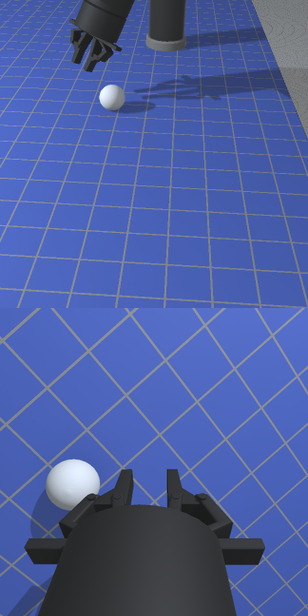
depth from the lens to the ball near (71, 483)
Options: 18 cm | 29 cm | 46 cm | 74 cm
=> 18 cm
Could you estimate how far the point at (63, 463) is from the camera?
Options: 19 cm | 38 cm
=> 19 cm
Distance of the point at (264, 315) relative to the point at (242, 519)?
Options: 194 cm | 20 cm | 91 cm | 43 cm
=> 20 cm
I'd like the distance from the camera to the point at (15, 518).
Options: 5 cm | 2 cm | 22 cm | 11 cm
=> 22 cm
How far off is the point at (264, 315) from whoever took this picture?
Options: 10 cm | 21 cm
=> 21 cm
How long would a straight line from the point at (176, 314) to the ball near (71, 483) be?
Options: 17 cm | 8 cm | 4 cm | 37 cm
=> 17 cm
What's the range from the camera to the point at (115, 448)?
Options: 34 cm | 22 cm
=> 22 cm
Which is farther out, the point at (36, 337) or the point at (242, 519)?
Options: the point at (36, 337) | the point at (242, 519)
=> the point at (242, 519)
